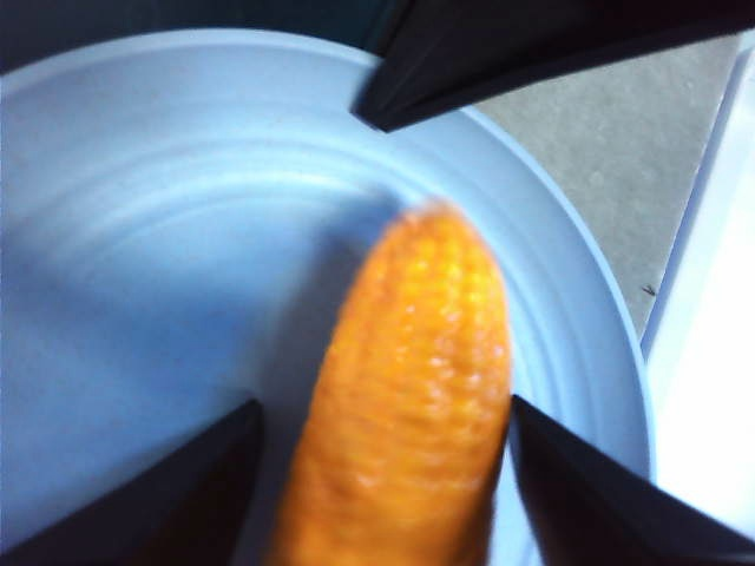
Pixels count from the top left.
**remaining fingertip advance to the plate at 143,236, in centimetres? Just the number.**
1.7

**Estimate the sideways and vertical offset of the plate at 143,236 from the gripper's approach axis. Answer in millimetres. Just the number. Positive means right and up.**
-58, 37

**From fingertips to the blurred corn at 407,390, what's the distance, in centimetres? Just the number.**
1.8

